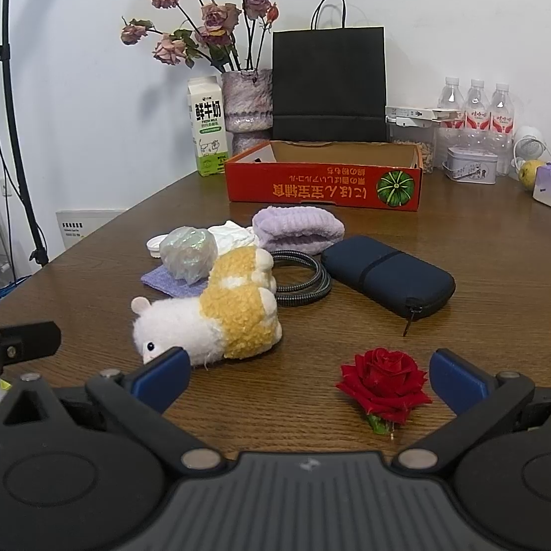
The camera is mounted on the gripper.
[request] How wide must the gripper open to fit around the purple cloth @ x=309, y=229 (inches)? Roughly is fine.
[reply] 2 inches
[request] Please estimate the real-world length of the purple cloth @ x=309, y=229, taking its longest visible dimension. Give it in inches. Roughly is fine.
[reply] 4 inches
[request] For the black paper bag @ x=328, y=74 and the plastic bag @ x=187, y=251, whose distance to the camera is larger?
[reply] the black paper bag
